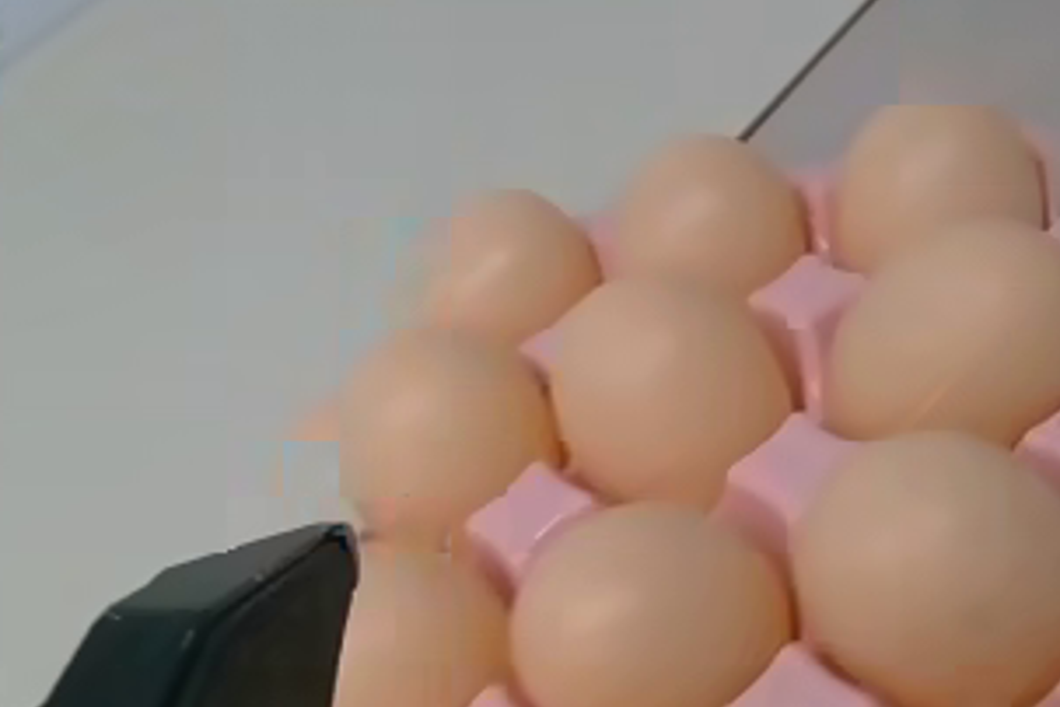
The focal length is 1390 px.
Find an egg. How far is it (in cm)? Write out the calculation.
Pixel: (911, 603)
Opposite edges: (849, 673), (1042, 480)
Span in the image = √((1042 - 849)² + (673 - 480)²) = 273 px
Physical span ≈ 4.0 cm
Distance = focal length × physical span / span in the image = 1390 × 4.0 / 273 = 20.4 cm
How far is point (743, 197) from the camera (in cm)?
27.3
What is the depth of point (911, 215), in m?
0.254
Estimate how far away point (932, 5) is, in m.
0.383
